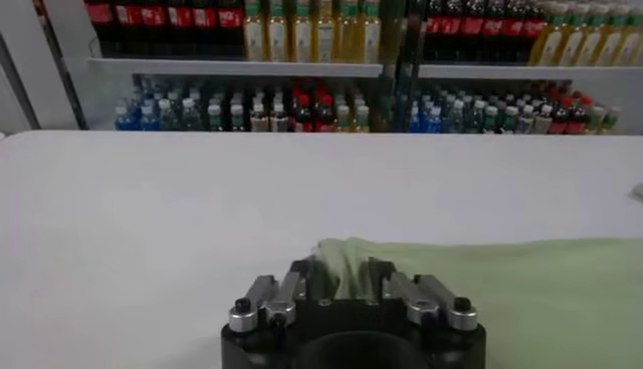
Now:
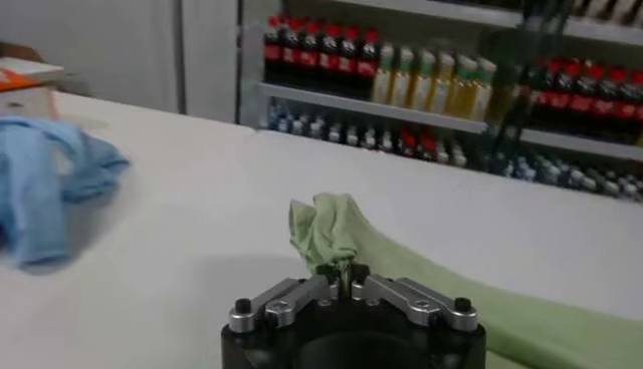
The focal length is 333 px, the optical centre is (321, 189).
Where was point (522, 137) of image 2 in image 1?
[421, 74]
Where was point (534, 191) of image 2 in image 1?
[433, 148]
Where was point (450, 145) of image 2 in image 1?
[350, 96]
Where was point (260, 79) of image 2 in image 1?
[97, 54]
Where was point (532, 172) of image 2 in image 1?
[438, 110]
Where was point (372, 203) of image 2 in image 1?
[178, 237]
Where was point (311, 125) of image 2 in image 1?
[184, 102]
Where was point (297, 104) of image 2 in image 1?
[166, 78]
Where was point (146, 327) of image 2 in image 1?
out of view
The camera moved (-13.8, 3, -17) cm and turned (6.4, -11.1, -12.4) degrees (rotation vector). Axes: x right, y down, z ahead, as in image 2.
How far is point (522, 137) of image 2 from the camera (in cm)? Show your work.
Match in image 1: (421, 74)
Lens distortion: small
Without the rotation = (421, 74) rotated by (-6.4, 11.1, 12.4) degrees = (513, 138)
Parallax in x = 513 - 522 = -9 px, too small to triangulate
Depth by eye ~ 120.1 cm
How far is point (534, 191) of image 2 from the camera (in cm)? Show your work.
Match in image 1: (433, 148)
Lens distortion: small
Without the rotation = (433, 148) rotated by (-6.4, 11.1, 12.4) degrees = (513, 218)
Parallax in y = 218 - 191 = 27 px
Pixels from centre = 218 - 189 = 29 px
Depth = (focal length * move down - pixels from centre * move ahead) / parallax = (333 * 3 - 29 * (-17)) / 27 = (999 - (-493)) / 27 = 1492 / 27 = 55.3 cm
